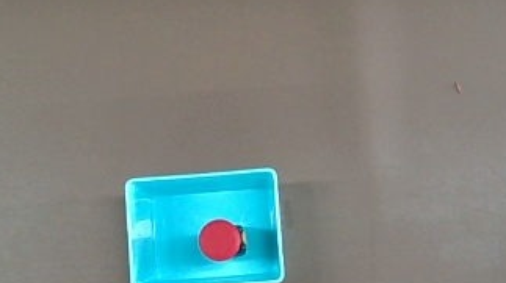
A grasp on the red button requires a jaw opening of about 0.039 m.
The camera is separated from the red button by 0.556 m.
